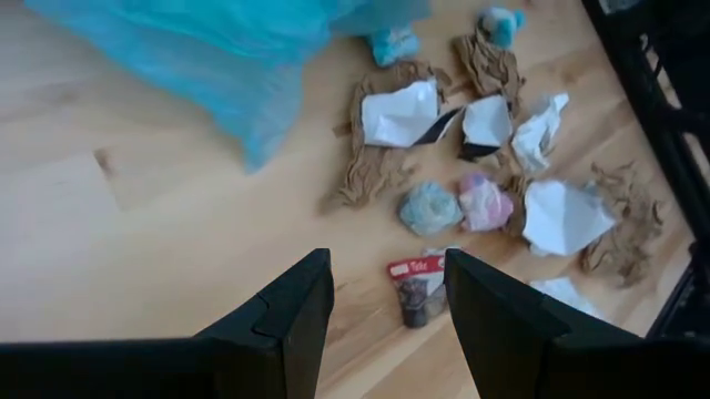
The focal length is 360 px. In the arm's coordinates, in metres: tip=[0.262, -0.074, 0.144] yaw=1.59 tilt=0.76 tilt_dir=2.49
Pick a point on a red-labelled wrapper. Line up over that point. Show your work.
Red-labelled wrapper: at (419, 282)
Where the gripper would land: (256, 276)
Gap right in the image ≈ 0.124 m
Gap up in the image ≈ -0.004 m
Image right, in the arm's axes = (cos(yaw), sin(yaw)) = (cos(1.59), sin(1.59)) = (-0.019, 1.000)
Image up, in the arm's axes = (-sin(yaw), cos(yaw)) = (-1.000, -0.019)
Move = gap right × image right + gap up × image up = 0.124 × (-0.019, 1.000) + (-0.004) × (-1.000, -0.019) = (0.002, 0.124) m
New position = tip + move = (0.262, -0.074) + (0.002, 0.124) = (0.264, 0.050) m
Length of the move = √(0.002² + 0.124²) = 0.124 m
Lined up already (within 0.02 m)? 0.124 ≥ 0.02, so no
